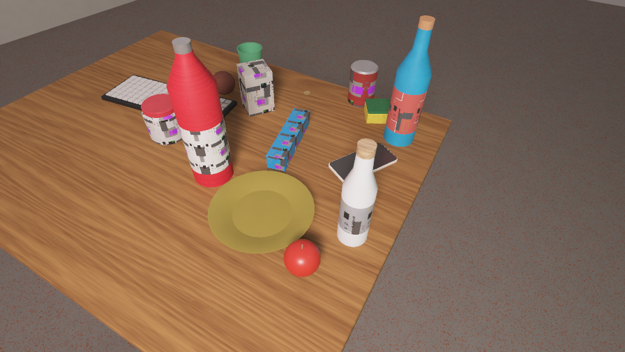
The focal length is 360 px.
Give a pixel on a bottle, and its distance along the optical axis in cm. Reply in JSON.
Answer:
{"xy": [199, 116], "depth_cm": 65.3}

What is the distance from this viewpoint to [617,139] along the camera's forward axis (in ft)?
7.384

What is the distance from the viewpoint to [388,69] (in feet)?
9.204

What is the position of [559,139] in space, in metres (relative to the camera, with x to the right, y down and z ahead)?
(1.549, -0.229, 2.239)

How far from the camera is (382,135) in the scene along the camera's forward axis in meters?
0.924

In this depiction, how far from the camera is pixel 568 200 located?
1884 mm

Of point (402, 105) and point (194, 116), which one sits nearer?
point (194, 116)

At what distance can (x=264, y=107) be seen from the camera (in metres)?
0.968

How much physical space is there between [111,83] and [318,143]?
0.669m

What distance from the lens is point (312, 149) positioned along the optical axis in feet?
2.887

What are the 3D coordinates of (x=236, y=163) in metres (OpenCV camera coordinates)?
(-0.178, -0.030, 0.841)

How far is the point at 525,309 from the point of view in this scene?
4.789ft

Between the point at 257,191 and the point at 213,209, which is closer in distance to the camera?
the point at 213,209

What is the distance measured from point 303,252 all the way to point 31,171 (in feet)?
2.194

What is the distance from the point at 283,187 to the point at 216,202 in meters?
0.144

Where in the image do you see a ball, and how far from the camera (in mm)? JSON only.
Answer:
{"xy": [224, 82], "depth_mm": 993}

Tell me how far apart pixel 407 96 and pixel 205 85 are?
43.1 centimetres

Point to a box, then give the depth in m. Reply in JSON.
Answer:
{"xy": [288, 140], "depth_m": 0.842}

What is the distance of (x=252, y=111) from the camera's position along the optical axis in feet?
3.150
